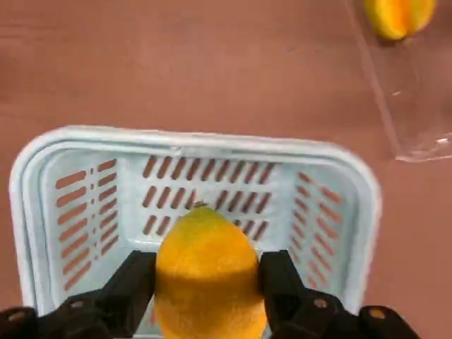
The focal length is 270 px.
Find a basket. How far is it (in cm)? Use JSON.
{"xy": [99, 193], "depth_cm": 34.6}
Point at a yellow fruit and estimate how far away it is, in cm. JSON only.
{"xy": [396, 19], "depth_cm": 32.5}
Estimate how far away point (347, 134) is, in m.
0.403
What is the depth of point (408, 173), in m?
0.418
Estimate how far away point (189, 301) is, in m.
0.118
